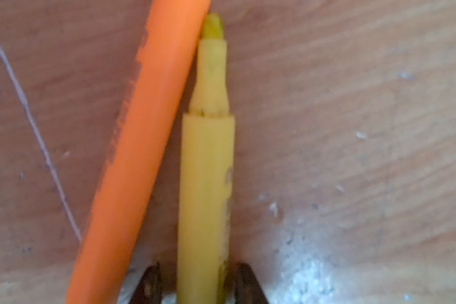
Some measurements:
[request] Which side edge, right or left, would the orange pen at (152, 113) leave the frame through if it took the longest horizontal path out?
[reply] Right.
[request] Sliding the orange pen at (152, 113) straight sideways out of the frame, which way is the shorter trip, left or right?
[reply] Left.
